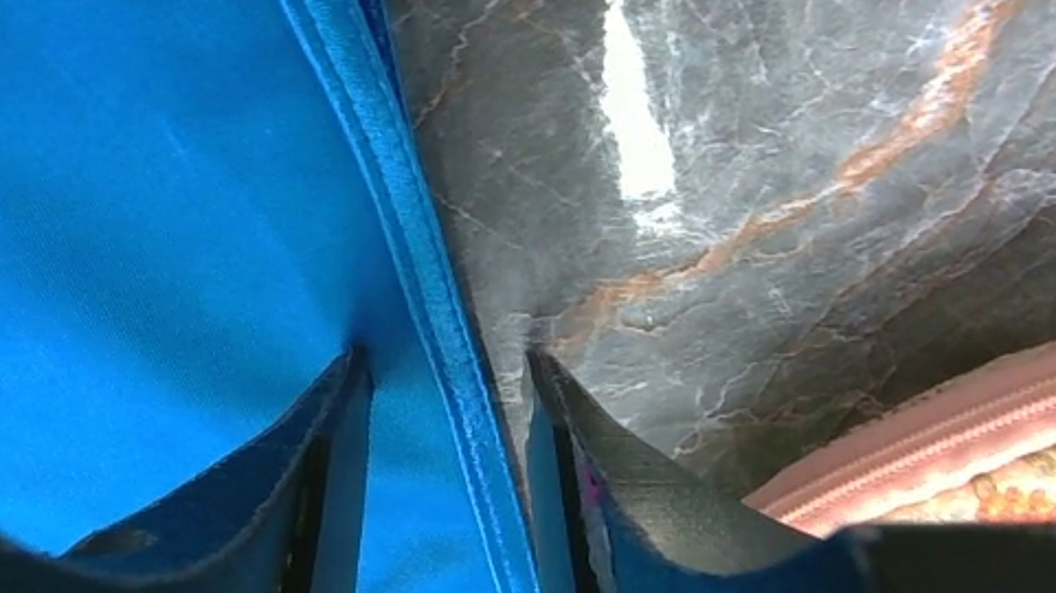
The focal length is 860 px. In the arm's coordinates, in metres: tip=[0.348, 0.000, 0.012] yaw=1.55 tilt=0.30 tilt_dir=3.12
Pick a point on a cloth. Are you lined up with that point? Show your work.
Cloth: at (93, 187)
Going straight down, the gripper lands at: (445, 374)
Offset right in the picture ≈ -0.052 m
Offset up in the picture ≈ 0.037 m
Picture right, in the arm's axes = (cos(yaw), sin(yaw)) = (cos(1.55), sin(1.55)) = (0.021, 1.000)
Picture up, in the arm's axes = (-sin(yaw), cos(yaw)) = (-1.000, 0.021)
Move = offset right × picture right + offset up × picture up = -0.052 × (0.021, 1.000) + 0.037 × (-1.000, 0.021) = (-0.038, -0.051) m
Goal = tip + move = (0.348, 0.000) + (-0.038, -0.051) = (0.310, -0.051) m
Length of the move = √((-0.038)² + (-0.051)²) = 0.064 m
Lined up (within 0.02 m)? 0.064 ≥ 0.02, so no
